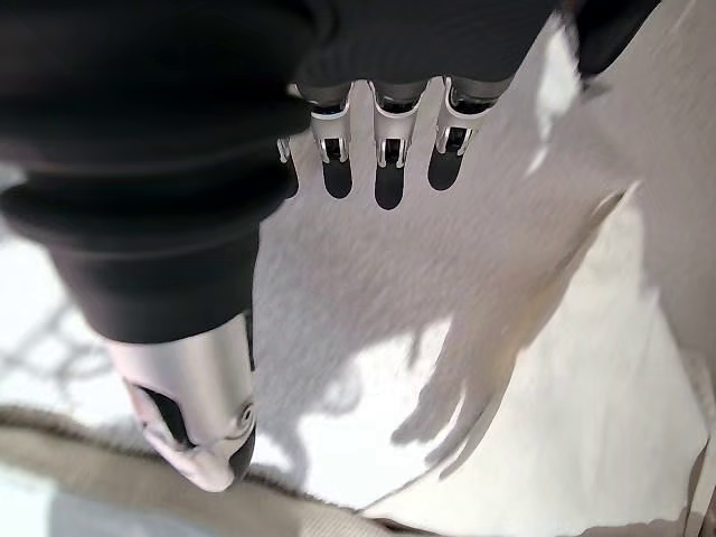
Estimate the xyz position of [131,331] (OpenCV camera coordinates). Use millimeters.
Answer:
(-36, 8, 61)

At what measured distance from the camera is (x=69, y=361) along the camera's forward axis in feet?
0.642

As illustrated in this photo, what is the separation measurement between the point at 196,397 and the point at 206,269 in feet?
0.089

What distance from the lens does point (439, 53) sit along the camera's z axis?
66 millimetres

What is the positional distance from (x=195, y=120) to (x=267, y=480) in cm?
26.5

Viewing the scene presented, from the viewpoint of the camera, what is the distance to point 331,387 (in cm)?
23.6

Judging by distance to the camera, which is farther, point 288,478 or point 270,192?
point 288,478

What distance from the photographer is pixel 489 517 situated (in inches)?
11.91

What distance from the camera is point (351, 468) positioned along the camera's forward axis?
0.260 metres

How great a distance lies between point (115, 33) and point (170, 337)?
44mm

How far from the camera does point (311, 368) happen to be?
229mm

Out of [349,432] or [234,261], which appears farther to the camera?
[349,432]

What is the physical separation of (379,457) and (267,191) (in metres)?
0.247

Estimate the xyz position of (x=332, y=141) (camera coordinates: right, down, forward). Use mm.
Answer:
(-4, -58, 145)

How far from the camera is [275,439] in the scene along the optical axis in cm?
24.1

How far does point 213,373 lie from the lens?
0.070 meters

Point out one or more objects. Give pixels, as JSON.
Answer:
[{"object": "black ribbed cover", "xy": [145, 134]}]

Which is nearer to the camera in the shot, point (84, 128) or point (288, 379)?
point (84, 128)
